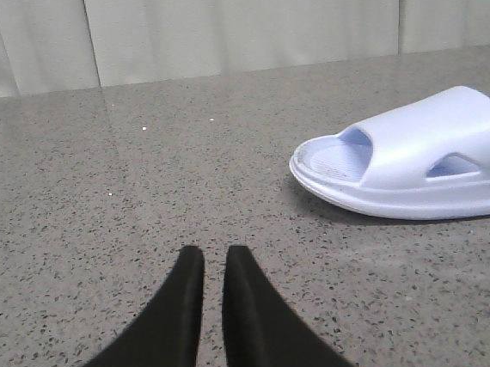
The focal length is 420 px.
Does the slipper at (403, 168) sit on the left-hand side of the gripper in this picture?
a) No
b) Yes
a
What distance is the slipper at (403, 168) from the camera at?
a) 245 mm
b) 516 mm
a
